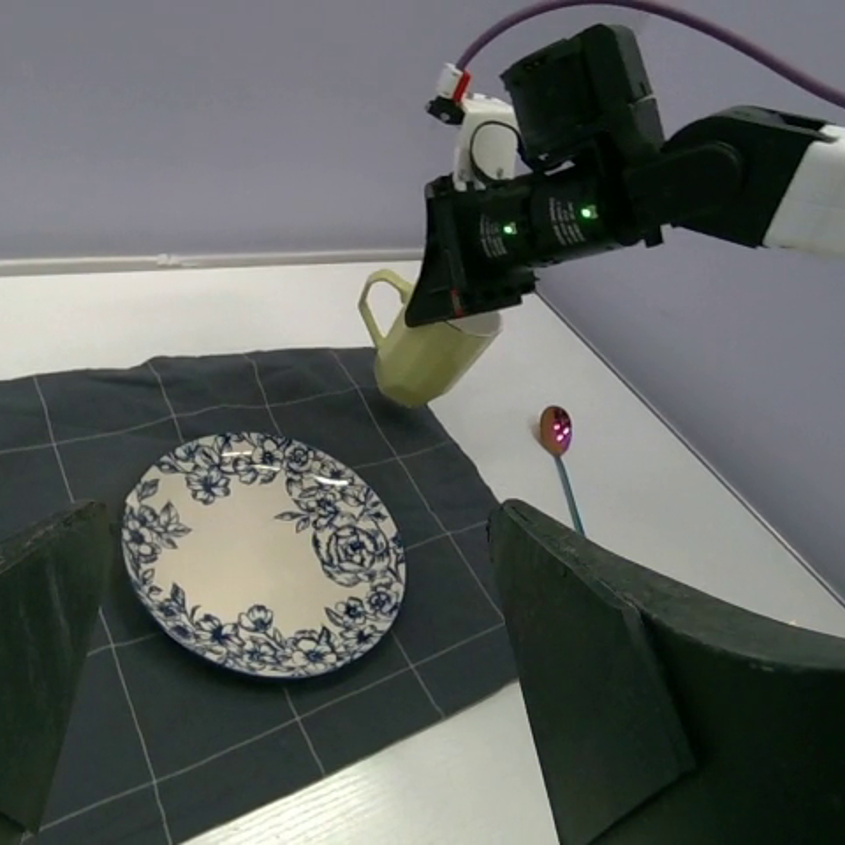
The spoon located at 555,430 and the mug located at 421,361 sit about 8.2 inches from each other.
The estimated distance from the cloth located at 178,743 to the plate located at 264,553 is 5.9 inches.
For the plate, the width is 8.3 inches.
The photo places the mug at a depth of 23.4 inches.
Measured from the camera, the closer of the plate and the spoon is the plate.
